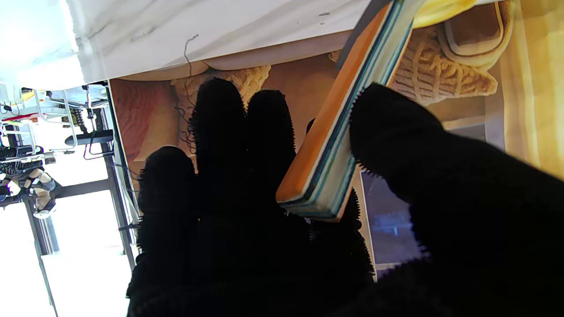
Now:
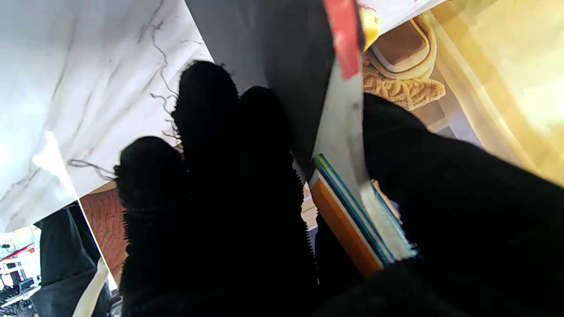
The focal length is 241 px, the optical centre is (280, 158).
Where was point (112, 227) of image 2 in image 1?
[134, 118]
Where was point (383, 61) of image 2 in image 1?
[449, 38]
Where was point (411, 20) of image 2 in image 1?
[496, 3]
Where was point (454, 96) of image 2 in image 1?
[503, 98]
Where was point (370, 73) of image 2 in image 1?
[431, 46]
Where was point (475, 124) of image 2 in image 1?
[508, 131]
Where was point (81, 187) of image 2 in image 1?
[124, 67]
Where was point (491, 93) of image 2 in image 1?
[538, 106]
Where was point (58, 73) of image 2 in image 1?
out of view
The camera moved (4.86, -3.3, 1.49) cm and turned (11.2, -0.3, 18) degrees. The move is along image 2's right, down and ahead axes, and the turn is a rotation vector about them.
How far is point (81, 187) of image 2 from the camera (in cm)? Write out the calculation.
Match in image 1: (124, 67)
Lens distortion: small
With the camera's turn undone = (124, 67) rotated by (-11.2, 0.3, -18) degrees = (118, 167)
Parallax in x = 118 - 81 = 37 px
Pixels from centre = 118 - 280 = -162 px
Depth = (focal length * move right - pixels from centre * move ahead) / parallax = (241 * 4.86 - (-162) * 1.49) / 37 = (1171.26 - (-241.38)) / 37 = 1412.64 / 37 = 38.2 cm
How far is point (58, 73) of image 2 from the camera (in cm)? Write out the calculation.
Match in image 1: out of view, so can't triangulate
Depth by eye ~ 17.5 cm
